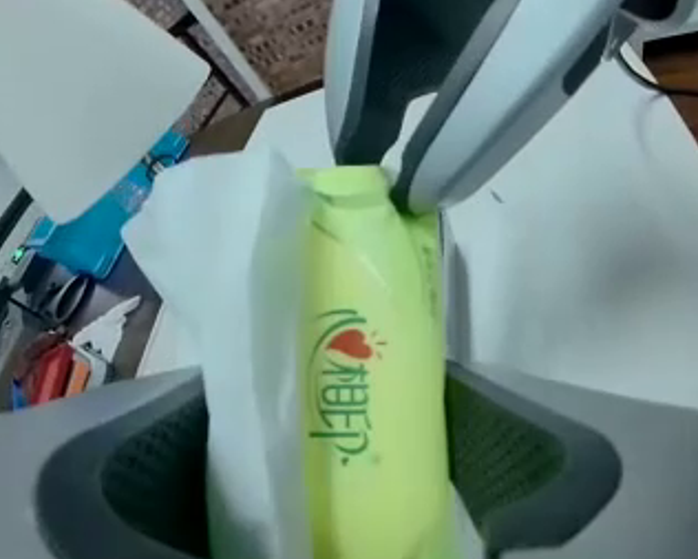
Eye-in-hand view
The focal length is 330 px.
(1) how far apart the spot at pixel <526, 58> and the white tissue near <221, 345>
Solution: ~0.114 m
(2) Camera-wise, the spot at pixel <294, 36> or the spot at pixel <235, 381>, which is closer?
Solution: the spot at pixel <235, 381>
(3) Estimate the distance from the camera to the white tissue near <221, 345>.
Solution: ~0.095 m
